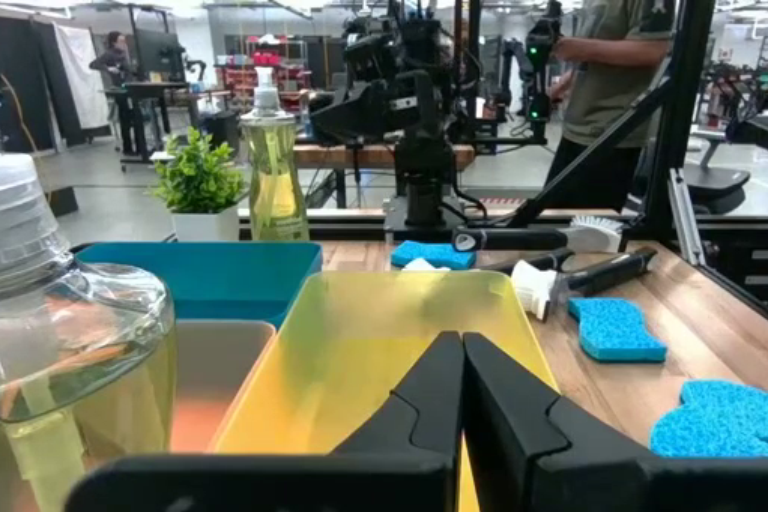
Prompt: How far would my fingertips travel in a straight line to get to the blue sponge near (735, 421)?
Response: 13.4 inches.

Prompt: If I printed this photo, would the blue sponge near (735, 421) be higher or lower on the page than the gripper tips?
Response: Lower.

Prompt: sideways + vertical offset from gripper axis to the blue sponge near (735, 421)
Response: Right 8.6 inches / down 6.6 inches.

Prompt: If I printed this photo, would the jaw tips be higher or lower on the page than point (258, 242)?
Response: Lower.

